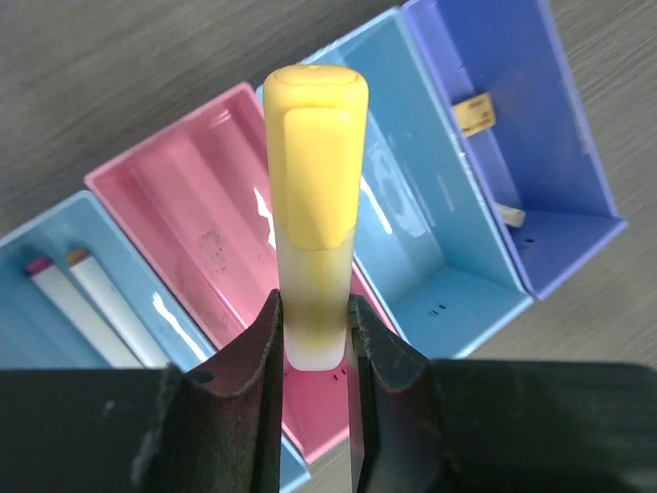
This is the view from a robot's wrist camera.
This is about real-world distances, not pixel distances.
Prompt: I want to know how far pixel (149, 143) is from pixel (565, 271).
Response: around 8.7 in

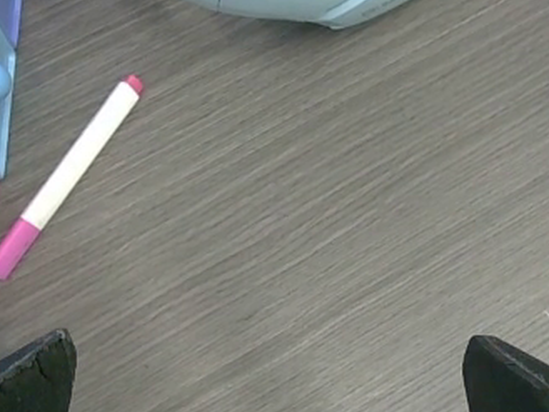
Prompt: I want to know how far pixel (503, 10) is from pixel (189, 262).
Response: around 8.8 in

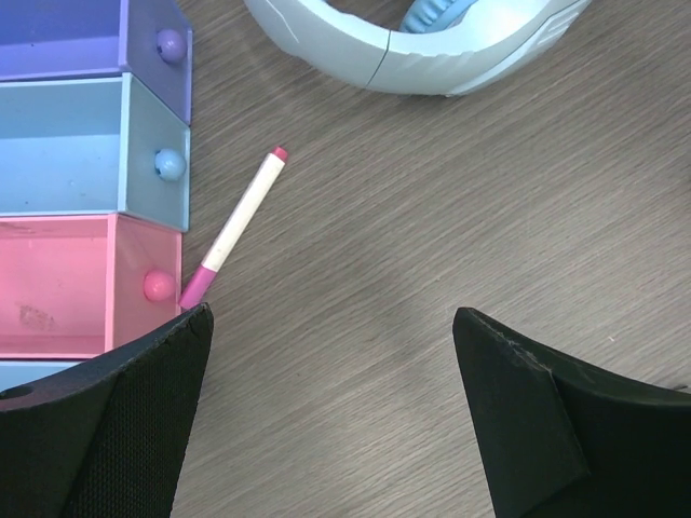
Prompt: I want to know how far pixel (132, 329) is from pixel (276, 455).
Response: around 4.8 in

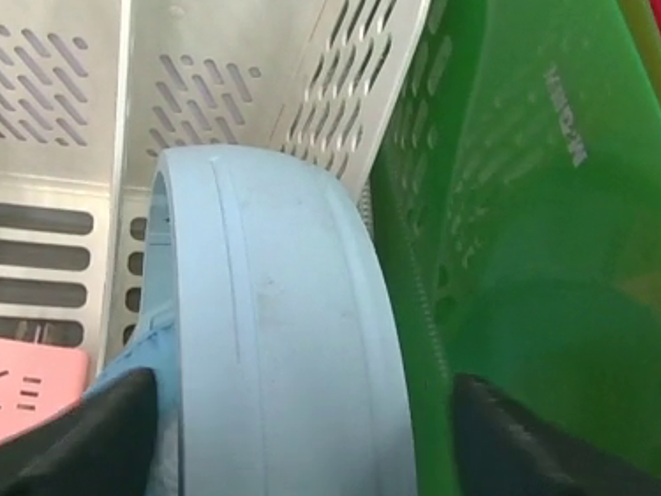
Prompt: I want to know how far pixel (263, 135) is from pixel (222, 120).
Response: around 1.0 in

